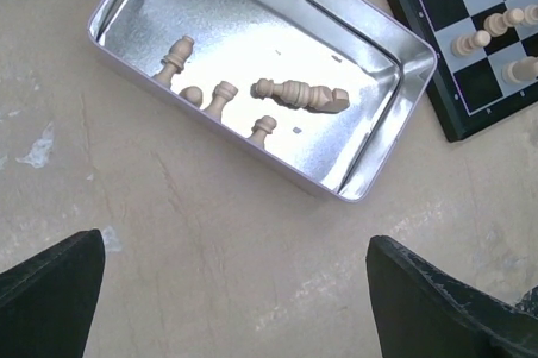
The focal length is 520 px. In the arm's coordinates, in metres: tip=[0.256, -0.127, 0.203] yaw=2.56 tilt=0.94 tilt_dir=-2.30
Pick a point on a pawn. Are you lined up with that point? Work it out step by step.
Pawn: pixel (181, 49)
Spot straight below the gripper: (187, 218)
Gap right in the picture ≈ -0.007 m
Gap up in the picture ≈ 0.107 m
Picture right, in the arm's axes = (cos(yaw), sin(yaw)) = (cos(2.56), sin(2.56)) = (-0.836, 0.549)
Picture up, in the arm's axes = (-sin(yaw), cos(yaw)) = (-0.549, -0.836)
Move = gap right × picture right + gap up × picture up = -0.007 × (-0.836, 0.549) + 0.107 × (-0.549, -0.836) = (-0.053, -0.093) m
Target = tip + move = (0.256, -0.127) + (-0.053, -0.093) = (0.203, -0.220) m
Distance to move = √((-0.053)² + (-0.093)²) = 0.107 m
Lined up (within 0.02 m)? 0.107 ≥ 0.02, so no
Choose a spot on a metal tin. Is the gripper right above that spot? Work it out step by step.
Metal tin: pixel (280, 25)
Spot straight below the gripper: (187, 218)
Gap right in the picture ≈ 0.060 m
Gap up in the picture ≈ 0.132 m
Picture right, in the arm's axes = (cos(yaw), sin(yaw)) = (cos(2.56), sin(2.56)) = (-0.836, 0.549)
Picture up, in the arm's axes = (-sin(yaw), cos(yaw)) = (-0.549, -0.836)
Move = gap right × picture right + gap up × picture up = 0.060 × (-0.836, 0.549) + 0.132 × (-0.549, -0.836) = (-0.123, -0.077) m
Target = tip + move = (0.256, -0.127) + (-0.123, -0.077) = (0.133, -0.204) m
Distance to move = √((-0.123)² + (-0.077)²) = 0.145 m
Lined up (within 0.02 m)? 0.145 ≥ 0.02, so no
